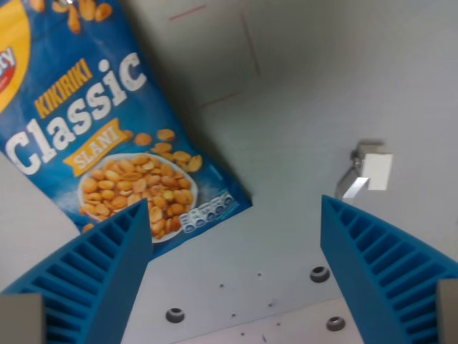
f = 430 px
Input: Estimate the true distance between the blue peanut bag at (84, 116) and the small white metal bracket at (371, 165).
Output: approximately 8.4 inches
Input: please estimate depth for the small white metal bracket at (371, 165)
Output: approximately 13.1 inches
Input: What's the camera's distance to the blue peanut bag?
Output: approximately 11.7 inches
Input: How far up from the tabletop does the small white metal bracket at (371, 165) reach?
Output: approximately 0.8 inches
